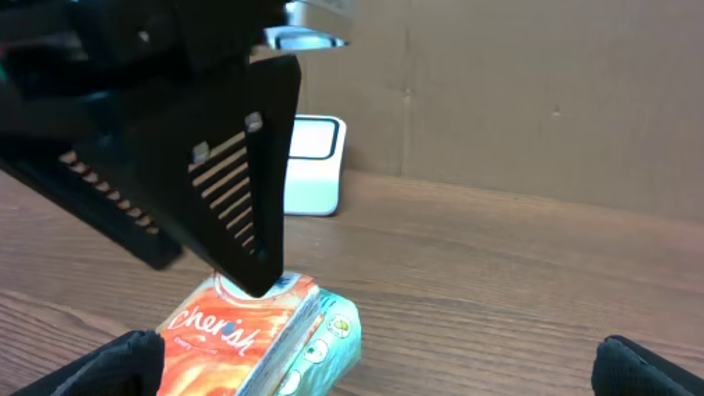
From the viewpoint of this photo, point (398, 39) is 57.8 centimetres away.
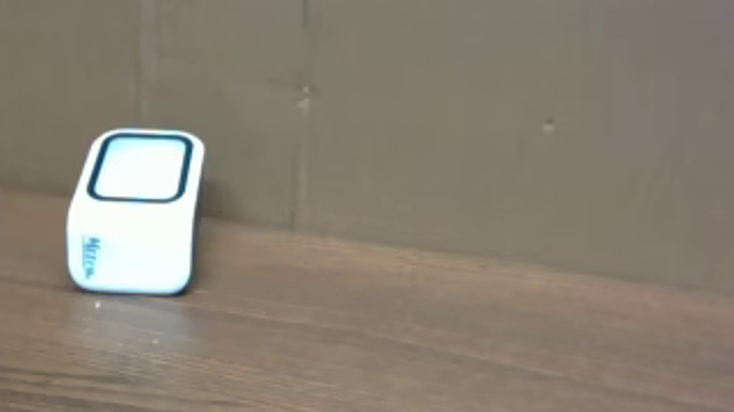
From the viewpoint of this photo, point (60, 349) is 44.5 centimetres away.
